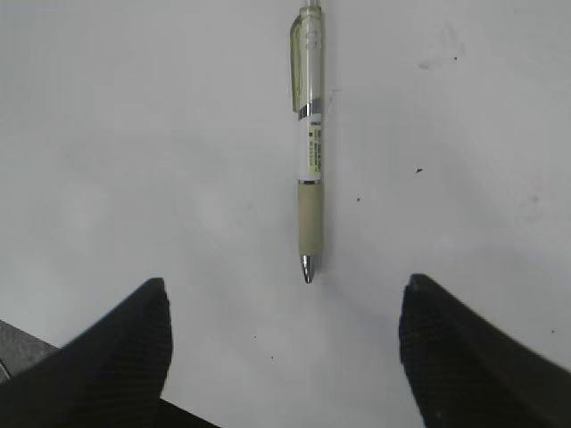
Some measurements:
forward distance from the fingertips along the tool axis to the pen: 12.6 cm
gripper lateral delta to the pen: right 1.4 cm
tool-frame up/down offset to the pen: up 5.6 cm
